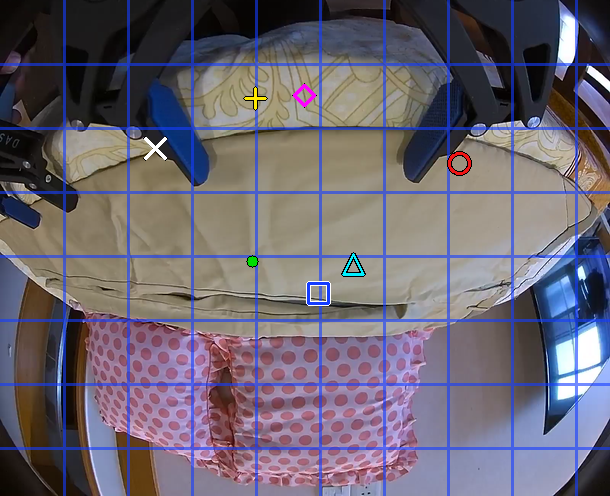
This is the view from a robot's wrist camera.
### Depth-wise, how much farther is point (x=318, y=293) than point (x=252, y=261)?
6.1 cm.

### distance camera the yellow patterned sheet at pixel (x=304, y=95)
8.4 cm.

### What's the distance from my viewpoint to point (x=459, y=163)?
10.5 cm.

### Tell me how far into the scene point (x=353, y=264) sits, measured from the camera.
20.9 cm.

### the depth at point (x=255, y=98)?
8.4 cm.

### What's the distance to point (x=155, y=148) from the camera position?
7.3 cm.

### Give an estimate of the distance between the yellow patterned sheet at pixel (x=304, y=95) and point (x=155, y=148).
6.5 cm.

